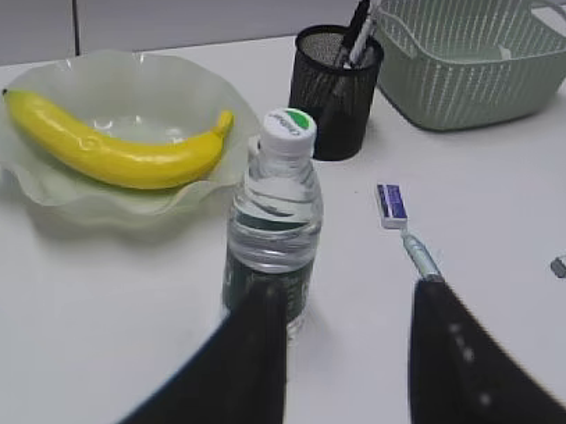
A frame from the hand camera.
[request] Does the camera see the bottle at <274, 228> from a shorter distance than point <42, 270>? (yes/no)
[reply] yes
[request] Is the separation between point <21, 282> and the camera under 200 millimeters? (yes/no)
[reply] no
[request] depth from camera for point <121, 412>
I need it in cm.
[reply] It's 43.2 centimeters away.
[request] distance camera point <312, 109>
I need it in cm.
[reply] The camera is 61.6 centimeters from point <312, 109>.
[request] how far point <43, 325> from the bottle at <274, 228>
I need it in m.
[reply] 0.173 meters or so.
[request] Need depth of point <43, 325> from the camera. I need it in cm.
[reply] 47.1 centimeters from the camera.
